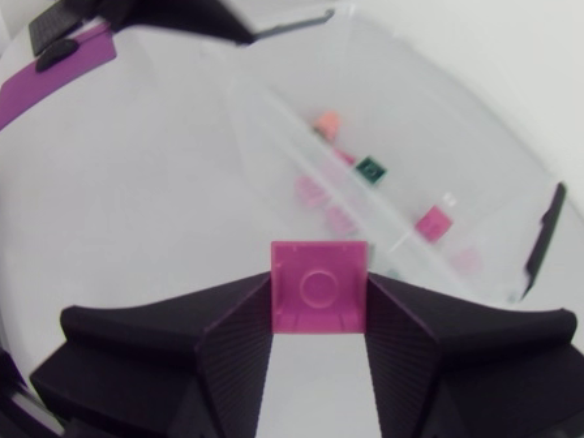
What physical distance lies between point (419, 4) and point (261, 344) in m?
0.666

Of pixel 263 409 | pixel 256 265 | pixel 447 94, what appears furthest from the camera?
pixel 447 94

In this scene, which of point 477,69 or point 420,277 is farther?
point 477,69

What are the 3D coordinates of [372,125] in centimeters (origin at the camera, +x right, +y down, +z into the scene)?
(11.5, -13.5, 40.4)

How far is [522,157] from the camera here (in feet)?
1.367

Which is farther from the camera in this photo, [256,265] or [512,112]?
[512,112]

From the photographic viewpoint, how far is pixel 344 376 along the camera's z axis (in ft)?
0.834

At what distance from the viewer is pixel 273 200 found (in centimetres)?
33.0

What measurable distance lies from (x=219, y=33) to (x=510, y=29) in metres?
0.516

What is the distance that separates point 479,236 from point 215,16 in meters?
0.377

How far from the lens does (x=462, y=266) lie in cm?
31.3

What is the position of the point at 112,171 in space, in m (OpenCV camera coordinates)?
(-0.239, -0.058, 0.338)

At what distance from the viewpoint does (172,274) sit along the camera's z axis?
11.31 inches

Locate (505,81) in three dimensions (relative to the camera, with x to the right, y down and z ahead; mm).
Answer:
(392, -254, 403)

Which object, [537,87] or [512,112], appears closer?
[537,87]

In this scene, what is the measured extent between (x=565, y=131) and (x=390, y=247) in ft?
1.664

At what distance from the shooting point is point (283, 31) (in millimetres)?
243

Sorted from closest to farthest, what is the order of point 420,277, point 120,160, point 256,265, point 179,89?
point 420,277, point 256,265, point 120,160, point 179,89

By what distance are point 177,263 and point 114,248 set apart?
0.084m

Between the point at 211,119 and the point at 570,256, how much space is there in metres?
0.611

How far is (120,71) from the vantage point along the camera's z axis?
434 mm

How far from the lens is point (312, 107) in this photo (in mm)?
411

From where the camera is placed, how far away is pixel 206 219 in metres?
0.318
